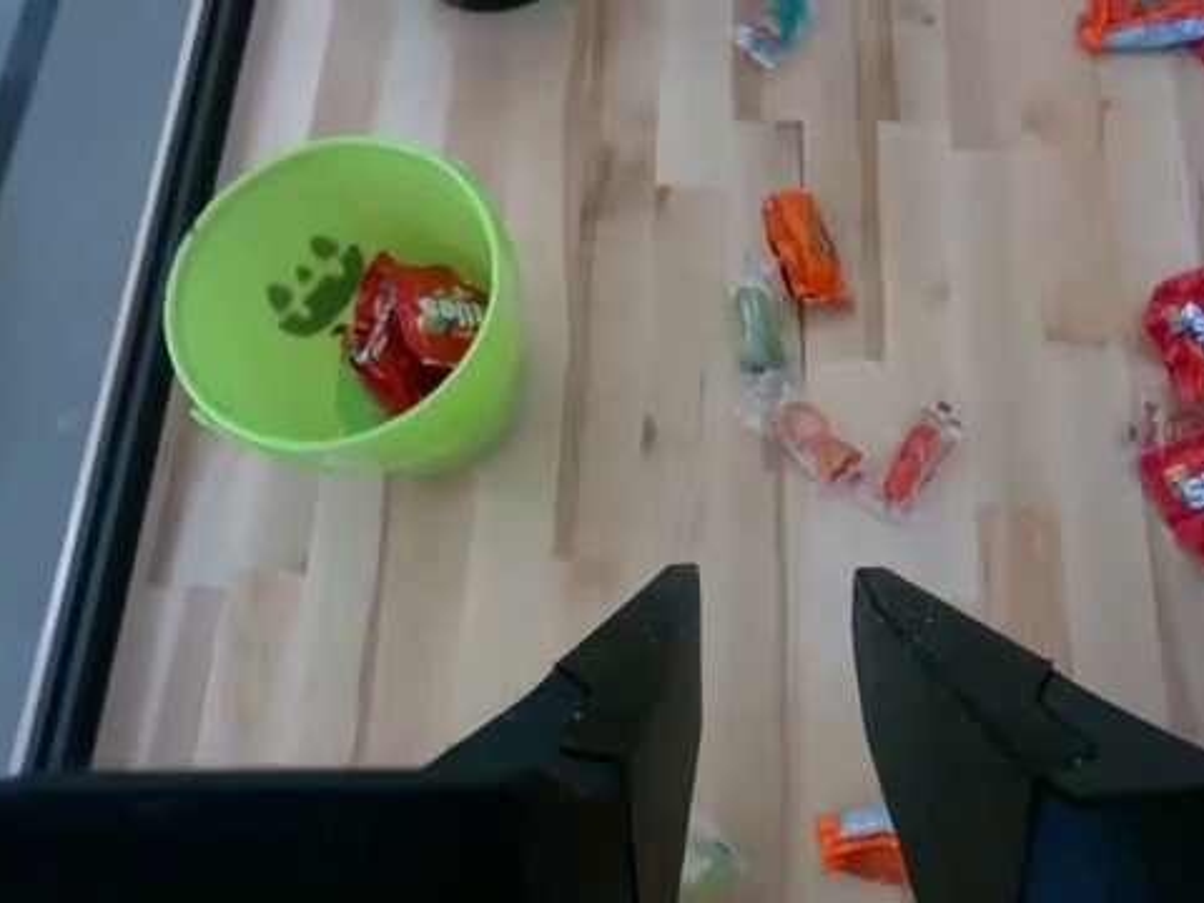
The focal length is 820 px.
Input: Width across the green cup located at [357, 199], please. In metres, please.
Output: It's about 0.150 m across.
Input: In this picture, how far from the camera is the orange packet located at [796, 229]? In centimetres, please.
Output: About 45.1 cm.
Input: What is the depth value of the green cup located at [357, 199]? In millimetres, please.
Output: Close to 393 mm.
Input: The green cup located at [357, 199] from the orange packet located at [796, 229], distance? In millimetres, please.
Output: roughly 227 mm
